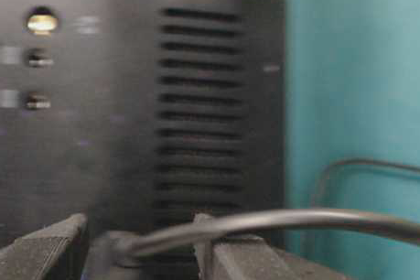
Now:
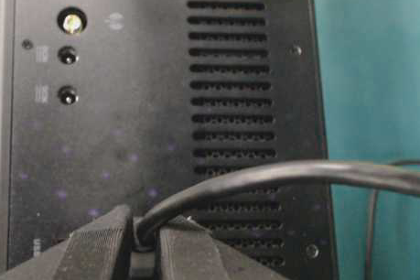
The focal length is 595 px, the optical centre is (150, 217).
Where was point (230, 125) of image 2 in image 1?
[196, 142]
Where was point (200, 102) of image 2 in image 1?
[168, 116]
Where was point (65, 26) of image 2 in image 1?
[33, 27]
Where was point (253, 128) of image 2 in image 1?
[220, 146]
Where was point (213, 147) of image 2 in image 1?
[177, 163]
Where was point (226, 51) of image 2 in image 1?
[198, 63]
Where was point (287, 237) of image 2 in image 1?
hidden
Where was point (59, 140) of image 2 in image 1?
[22, 148]
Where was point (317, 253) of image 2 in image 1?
hidden
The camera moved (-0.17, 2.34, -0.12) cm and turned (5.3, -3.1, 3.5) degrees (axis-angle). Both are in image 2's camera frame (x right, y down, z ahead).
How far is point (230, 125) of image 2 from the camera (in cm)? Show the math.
Match in image 1: (196, 142)
Lens distortion: small
With the camera's turn undone = (196, 142) rotated by (-5.3, 3.1, -3.5) degrees = (225, 194)
Disparity in y = 194 − 125 = 69 px
Pixels from centre = 194 − 217 = -23 px
Depth = (focal length × move down − pixels from centre × move ahead) / disparity = (595 × 2.34 − (-23) × (-0.12)) / 69 = (1392.3 − 2.76) / 69 = 1389.54 / 69 = 20.1 cm
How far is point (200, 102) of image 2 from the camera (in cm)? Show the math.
Match in image 1: (168, 116)
Lens distortion: small
With the camera's turn undone = (168, 116) rotated by (-5.3, 3.1, -3.5) degrees = (195, 170)
Disparity in y = 170 − 102 = 68 px
Pixels from centre = 170 − 217 = -47 px
Depth = (focal length × move down − pixels from centre × move ahead) / disparity = (595 × 2.34 − (-47) × (-0.12)) / 68 = (1392.3 − 5.64) / 68 = 1386.66 / 68 = 20.4 cm
